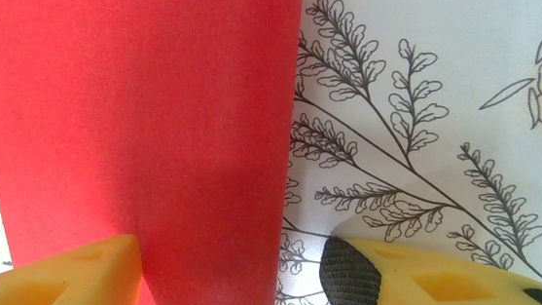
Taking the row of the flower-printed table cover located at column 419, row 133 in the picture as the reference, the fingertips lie below it.
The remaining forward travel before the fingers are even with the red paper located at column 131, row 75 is 1.4 centimeters.
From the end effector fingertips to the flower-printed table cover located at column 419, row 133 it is 4.9 centimeters.
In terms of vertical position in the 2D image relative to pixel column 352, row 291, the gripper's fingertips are further up.
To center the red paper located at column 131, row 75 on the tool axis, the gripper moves 2.6 centimeters left and 4.0 centimeters up.
